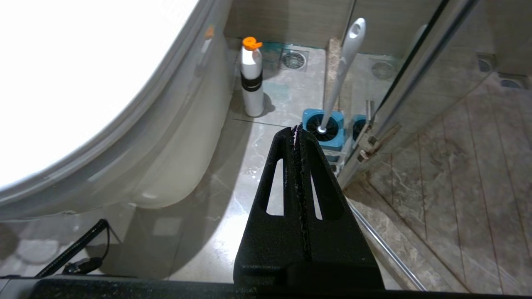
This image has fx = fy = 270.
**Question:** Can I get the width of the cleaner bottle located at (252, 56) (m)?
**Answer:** 0.055 m

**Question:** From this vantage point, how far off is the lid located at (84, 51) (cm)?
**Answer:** 37.2 cm

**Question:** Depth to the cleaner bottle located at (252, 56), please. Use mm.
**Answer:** 634 mm

